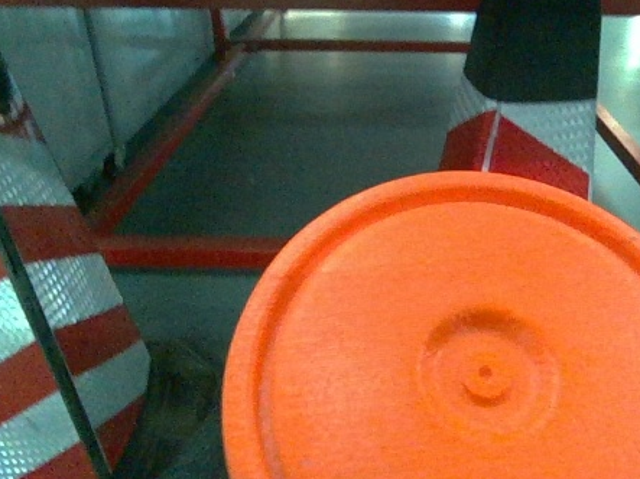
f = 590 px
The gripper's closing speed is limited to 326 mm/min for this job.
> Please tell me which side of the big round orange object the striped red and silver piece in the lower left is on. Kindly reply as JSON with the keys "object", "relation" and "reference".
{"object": "striped red and silver piece", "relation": "to the left of", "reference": "round orange object"}
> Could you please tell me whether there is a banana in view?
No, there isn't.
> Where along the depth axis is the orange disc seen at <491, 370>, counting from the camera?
62 mm.
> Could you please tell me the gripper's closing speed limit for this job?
326 mm/min
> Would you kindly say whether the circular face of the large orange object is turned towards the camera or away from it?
Towards the camera
